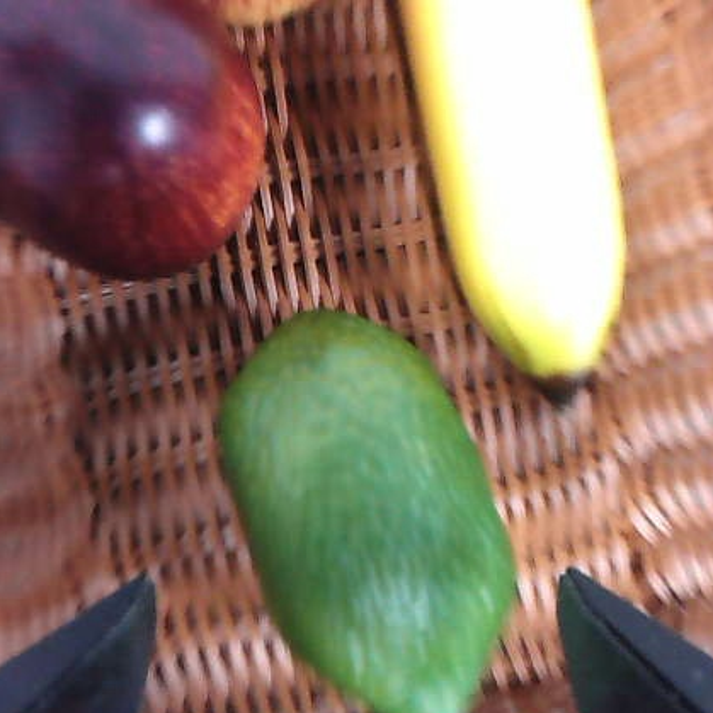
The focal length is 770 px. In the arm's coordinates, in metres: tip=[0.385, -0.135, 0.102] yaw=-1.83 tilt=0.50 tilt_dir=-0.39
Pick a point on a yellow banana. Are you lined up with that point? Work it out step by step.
Yellow banana: at (507, 72)
Spot straight below the gripper: (360, 586)
Offset right in the picture ≈ 0.034 m
Offset up in the picture ≈ 0.107 m
Picture right, in the arm's axes = (cos(yaw), sin(yaw)) = (cos(-1.83), sin(-1.83)) = (-0.256, -0.967)
Picture up, in the arm's axes = (-sin(yaw), cos(yaw)) = (0.967, -0.256)
Move = offset right * picture right + offset up * picture up = 0.034 * (-0.256, -0.967) + 0.107 * (0.967, -0.256) = (0.095, -0.060) m
New position = tip + move = (0.385, -0.135) + (0.095, -0.060) = (0.480, -0.195) m
Distance to move = sqrt(0.095^2 + (-0.060)^2) = 0.112 m
Lined up (within 0.02 m)? 0.112 >= 0.02, so no
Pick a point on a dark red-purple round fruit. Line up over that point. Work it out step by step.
Dark red-purple round fruit: at (99, 123)
Spot straight below the gripper: (360, 586)
Offset right in the picture ≈ -0.047 m
Offset up in the picture ≈ 0.082 m
Picture right, in the arm's axes = (cos(yaw), sin(yaw)) = (cos(-1.83), sin(-1.83)) = (-0.256, -0.967)
Picture up, in the arm's axes = (-sin(yaw), cos(yaw)) = (0.967, -0.256)
Move = offset right * picture right + offset up * picture up = -0.047 * (-0.256, -0.967) + 0.082 * (0.967, -0.256) = (0.091, 0.024) m
New position = tip + move = (0.385, -0.135) + (0.091, 0.024) = (0.476, -0.111) m
Distance to move = sqrt(0.091^2 + 0.024^2) = 0.094 m
Already lined up (within 0.02 m)? 0.094 >= 0.02, so no
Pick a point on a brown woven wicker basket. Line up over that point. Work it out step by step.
Brown woven wicker basket: at (12, 407)
Spot straight below the gripper: (360, 586)
Offset right in the picture ≈ -0.076 m
Offset up in the picture ≈ 0.038 m
Picture right, in the arm's axes = (cos(yaw), sin(yaw)) = (cos(-1.83), sin(-1.83)) = (-0.256, -0.967)
Picture up, in the arm's axes = (-sin(yaw), cos(yaw)) = (0.967, -0.256)
Move = offset right * picture right + offset up * picture up = -0.076 * (-0.256, -0.967) + 0.038 * (0.967, -0.256) = (0.056, 0.064) m
New position = tip + move = (0.385, -0.135) + (0.056, 0.064) = (0.441, -0.071) m
Distance to move = sqrt(0.056^2 + 0.064^2) = 0.085 m
Already lined up (within 0.02 m)? 0.085 >= 0.02, so no
